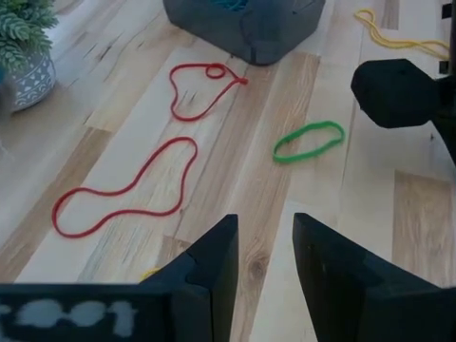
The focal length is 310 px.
Operator: How far are the fingers' ends from the translucent grey bin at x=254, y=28?
Robot: roughly 10.6 inches
